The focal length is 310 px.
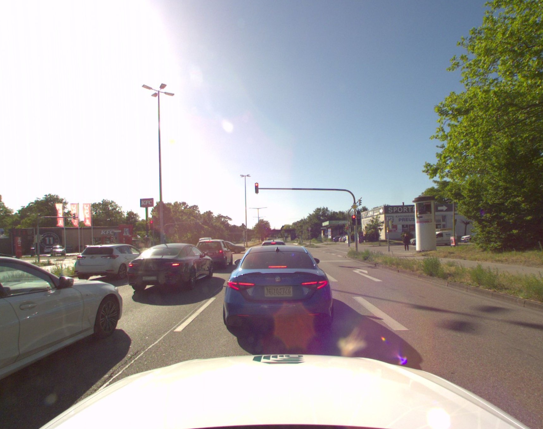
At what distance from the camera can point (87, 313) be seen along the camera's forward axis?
14.2ft

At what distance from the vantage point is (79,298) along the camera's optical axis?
4.20m

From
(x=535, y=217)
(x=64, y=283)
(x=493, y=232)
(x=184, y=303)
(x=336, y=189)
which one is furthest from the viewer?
(x=336, y=189)

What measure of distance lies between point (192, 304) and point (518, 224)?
593 inches

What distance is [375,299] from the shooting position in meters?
7.50

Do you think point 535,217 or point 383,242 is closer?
point 535,217

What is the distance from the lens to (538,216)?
43.1ft

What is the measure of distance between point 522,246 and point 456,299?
9.49m

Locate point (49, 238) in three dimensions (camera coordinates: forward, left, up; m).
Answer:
(66.79, 48.15, -5.37)

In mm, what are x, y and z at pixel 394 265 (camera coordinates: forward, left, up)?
(14707, -5970, -2453)

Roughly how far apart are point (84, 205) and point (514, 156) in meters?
59.6

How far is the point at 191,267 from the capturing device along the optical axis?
360 inches

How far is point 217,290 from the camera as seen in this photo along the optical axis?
9.15m

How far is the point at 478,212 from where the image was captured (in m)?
16.0

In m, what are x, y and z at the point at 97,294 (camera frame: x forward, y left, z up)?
(4.61, 2.65, -1.21)

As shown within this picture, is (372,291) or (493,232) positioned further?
(493,232)

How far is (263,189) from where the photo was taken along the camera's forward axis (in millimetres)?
25119

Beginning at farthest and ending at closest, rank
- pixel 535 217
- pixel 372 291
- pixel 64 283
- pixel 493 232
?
pixel 493 232 > pixel 535 217 > pixel 372 291 > pixel 64 283

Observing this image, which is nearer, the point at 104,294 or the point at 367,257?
the point at 104,294

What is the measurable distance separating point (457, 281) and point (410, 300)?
3107mm

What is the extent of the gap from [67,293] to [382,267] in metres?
14.4

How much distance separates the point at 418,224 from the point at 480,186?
5313mm

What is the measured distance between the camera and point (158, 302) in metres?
7.65
